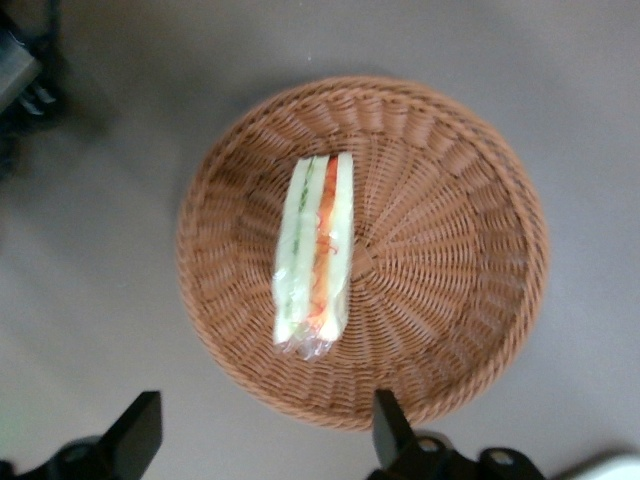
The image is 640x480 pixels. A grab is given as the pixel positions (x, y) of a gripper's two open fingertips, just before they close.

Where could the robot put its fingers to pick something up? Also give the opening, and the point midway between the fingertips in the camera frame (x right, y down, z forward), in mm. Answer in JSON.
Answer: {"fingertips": [[263, 294], [360, 295]], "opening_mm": 69, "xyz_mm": [-8, 35, 273]}

